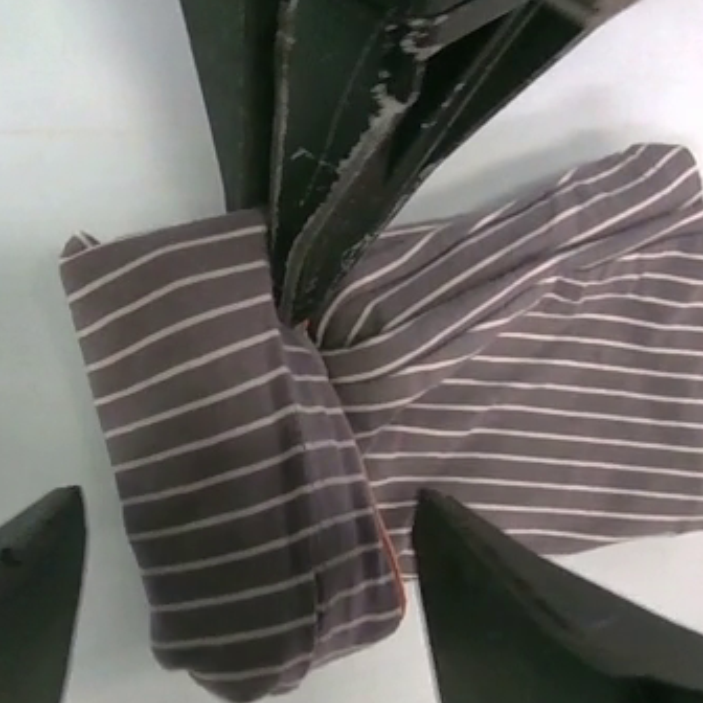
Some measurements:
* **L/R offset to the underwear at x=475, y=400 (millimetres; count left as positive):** -60
